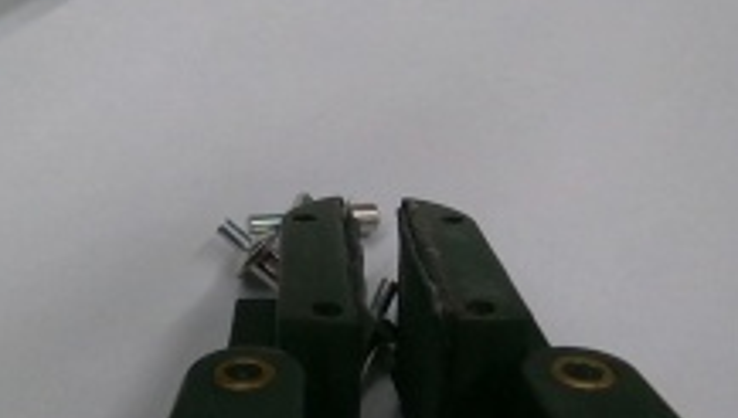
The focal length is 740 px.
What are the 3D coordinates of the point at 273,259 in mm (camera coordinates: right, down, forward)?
(-15, 8, 111)

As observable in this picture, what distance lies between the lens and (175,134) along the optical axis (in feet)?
0.411

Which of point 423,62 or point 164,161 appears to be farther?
point 423,62

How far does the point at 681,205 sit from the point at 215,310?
82 millimetres

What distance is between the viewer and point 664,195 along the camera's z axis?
0.437ft

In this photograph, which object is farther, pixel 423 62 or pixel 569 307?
pixel 423 62

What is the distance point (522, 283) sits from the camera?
0.390 ft

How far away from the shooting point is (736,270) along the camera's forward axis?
4.99 inches

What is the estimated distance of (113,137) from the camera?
0.123 m

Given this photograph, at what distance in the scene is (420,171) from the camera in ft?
0.421

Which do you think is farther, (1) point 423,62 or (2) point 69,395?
(1) point 423,62

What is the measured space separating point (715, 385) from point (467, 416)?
0.197 feet

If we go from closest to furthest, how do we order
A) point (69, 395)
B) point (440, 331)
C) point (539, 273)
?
point (440, 331) → point (69, 395) → point (539, 273)

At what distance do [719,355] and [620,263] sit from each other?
20 millimetres

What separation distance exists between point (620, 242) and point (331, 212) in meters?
0.055

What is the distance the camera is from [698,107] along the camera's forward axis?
0.479 feet

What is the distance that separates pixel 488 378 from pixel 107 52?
0.096 m

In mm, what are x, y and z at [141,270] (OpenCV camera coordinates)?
(-35, 9, 111)

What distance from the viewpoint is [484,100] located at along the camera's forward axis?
0.458 feet

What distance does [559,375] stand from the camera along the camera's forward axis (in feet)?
0.221

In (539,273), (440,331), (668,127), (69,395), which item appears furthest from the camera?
(668,127)

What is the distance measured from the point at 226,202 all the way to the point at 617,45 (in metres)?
0.085

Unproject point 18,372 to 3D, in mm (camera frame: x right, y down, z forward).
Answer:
(-49, 23, 99)
